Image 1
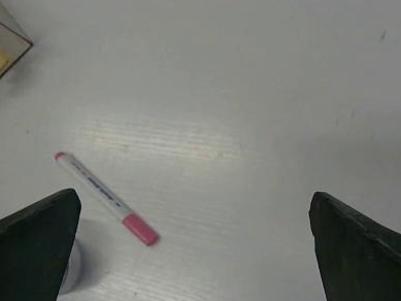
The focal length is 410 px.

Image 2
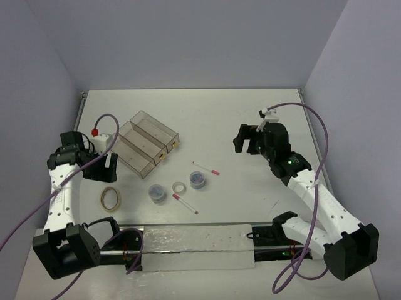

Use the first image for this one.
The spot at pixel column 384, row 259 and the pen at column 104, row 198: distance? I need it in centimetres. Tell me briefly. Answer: Roughly 30.2 cm in a straight line.
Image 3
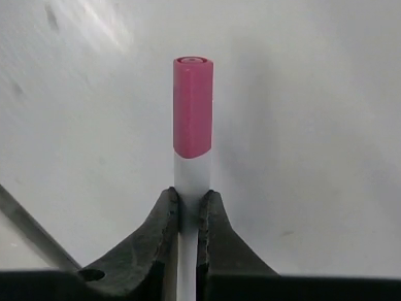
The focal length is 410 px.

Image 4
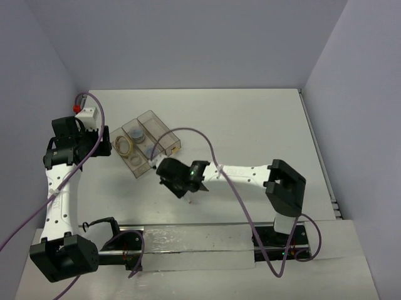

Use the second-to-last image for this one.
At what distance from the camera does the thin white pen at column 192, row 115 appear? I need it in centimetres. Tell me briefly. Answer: The thin white pen at column 192, row 115 sits about 12.6 cm away.
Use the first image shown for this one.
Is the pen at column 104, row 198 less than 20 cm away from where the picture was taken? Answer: No
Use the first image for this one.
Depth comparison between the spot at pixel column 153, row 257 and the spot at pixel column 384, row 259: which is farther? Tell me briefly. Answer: That's the spot at pixel column 153, row 257.
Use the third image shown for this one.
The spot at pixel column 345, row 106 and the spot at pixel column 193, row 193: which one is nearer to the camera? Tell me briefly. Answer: Pretty sure it's the spot at pixel column 193, row 193.
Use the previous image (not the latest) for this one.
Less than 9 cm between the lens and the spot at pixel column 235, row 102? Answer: No
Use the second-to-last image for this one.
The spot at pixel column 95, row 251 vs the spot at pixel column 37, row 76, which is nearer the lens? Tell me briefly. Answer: The closer one is the spot at pixel column 37, row 76.
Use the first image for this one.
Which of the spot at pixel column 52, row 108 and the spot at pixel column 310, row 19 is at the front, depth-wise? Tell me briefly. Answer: Should be the spot at pixel column 310, row 19.
